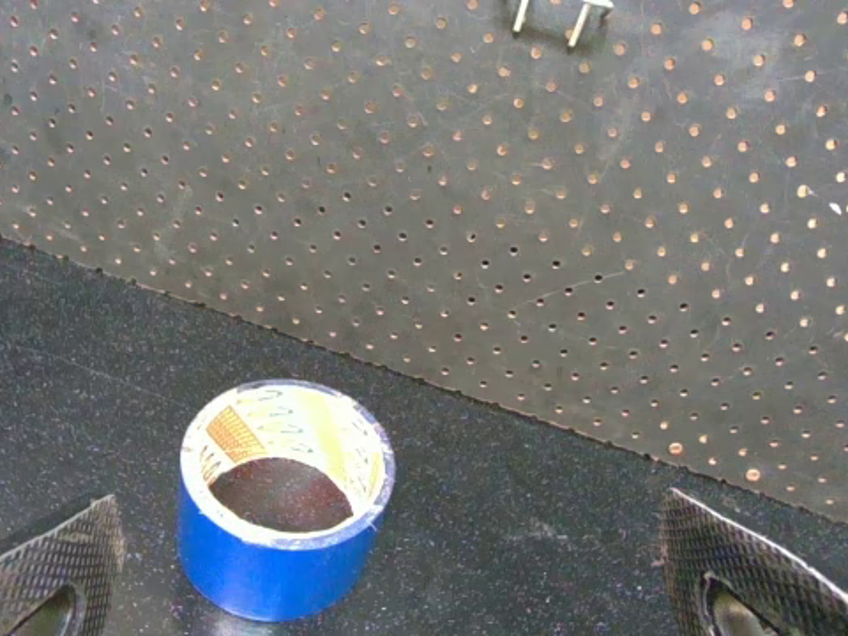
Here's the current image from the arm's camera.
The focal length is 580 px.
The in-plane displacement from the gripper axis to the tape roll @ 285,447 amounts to 0.06 m left and 0.12 m down.
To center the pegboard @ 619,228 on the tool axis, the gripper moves 0.12 m right and 0.03 m down.
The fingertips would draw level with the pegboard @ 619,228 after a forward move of 0.23 m.
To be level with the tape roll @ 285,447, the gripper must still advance 0.16 m.
